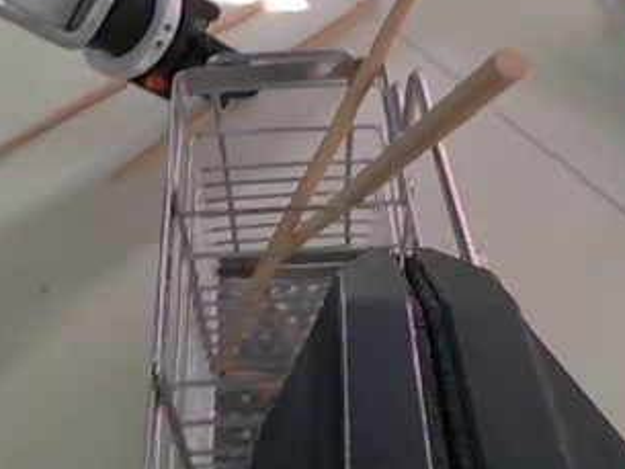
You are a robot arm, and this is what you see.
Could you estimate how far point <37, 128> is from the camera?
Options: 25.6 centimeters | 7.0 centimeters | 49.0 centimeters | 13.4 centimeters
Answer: 49.0 centimeters
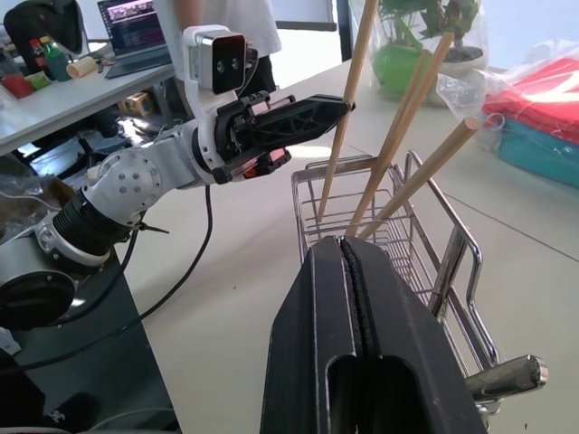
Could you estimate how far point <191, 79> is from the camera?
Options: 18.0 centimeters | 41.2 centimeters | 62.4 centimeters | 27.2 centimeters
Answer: 27.2 centimeters
